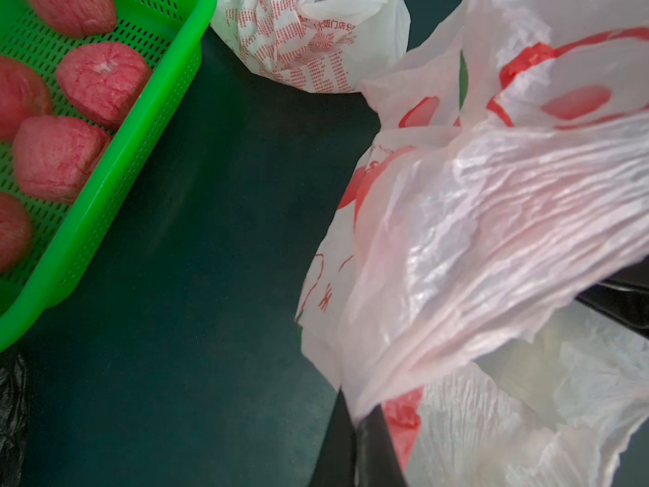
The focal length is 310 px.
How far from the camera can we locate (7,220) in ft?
0.90

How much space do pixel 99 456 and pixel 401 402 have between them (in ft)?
1.10

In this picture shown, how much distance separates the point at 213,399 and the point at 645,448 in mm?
505

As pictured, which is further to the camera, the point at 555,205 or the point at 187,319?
the point at 187,319

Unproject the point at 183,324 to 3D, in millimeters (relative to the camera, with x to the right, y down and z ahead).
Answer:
(-136, 74, 325)

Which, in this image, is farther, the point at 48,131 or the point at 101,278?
the point at 101,278

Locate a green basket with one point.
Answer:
(130, 150)

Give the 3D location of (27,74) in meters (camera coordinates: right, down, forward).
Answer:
(-0.254, -0.138, 0.290)

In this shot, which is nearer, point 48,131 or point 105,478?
point 48,131

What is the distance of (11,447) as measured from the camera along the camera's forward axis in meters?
0.28

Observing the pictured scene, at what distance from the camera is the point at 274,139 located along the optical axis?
1.177 feet

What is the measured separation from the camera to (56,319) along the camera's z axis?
317 mm

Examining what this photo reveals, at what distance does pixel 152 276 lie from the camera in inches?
12.93

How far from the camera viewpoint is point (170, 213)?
33.8cm

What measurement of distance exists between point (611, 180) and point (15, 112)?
0.40 meters

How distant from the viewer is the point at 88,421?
12.12 inches

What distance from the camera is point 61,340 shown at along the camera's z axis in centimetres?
31.5

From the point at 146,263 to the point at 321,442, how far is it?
24.2 centimetres
